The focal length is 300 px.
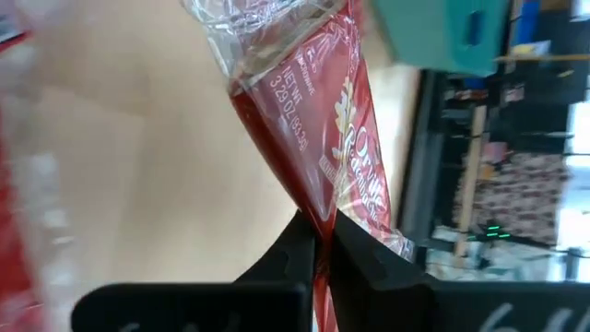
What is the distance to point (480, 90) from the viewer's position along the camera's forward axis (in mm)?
2728

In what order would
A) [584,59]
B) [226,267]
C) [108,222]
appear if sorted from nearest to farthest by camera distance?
[108,222] < [226,267] < [584,59]

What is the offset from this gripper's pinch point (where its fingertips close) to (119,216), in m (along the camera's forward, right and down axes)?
(0.027, -0.090, 0.004)

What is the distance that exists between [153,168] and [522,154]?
3633mm

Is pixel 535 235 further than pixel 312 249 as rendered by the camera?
Yes

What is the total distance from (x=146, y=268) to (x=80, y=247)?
0.115 ft

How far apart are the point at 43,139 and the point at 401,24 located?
350mm

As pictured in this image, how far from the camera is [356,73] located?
11.7 cm

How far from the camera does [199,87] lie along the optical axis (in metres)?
0.165

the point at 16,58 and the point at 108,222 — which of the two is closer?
the point at 16,58

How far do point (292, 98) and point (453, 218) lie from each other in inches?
117.33

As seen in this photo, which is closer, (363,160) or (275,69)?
(275,69)

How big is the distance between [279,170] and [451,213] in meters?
2.976

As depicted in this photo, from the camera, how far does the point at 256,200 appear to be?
218 millimetres

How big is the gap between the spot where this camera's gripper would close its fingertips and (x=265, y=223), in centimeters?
12.7

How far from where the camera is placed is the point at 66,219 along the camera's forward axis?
119 mm

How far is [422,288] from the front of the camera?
1.64 inches

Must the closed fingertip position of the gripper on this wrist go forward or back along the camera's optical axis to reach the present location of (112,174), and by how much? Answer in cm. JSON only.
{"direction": "forward", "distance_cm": 2.3}

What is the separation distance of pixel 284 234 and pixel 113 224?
0.095 meters

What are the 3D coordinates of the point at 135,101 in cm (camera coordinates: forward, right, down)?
(13.7, -7.2, -3.0)

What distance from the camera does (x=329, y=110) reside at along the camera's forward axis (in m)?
0.101

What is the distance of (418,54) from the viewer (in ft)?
1.258

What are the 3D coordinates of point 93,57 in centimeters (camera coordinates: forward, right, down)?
(12.0, -8.1, -4.5)

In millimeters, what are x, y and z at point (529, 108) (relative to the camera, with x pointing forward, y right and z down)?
(2623, 2100, -529)

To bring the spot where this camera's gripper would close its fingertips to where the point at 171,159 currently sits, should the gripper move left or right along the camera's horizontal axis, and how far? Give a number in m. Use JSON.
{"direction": "left", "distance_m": 0.074}

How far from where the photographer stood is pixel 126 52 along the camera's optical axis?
0.131 m

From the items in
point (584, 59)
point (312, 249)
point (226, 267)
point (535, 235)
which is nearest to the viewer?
point (312, 249)
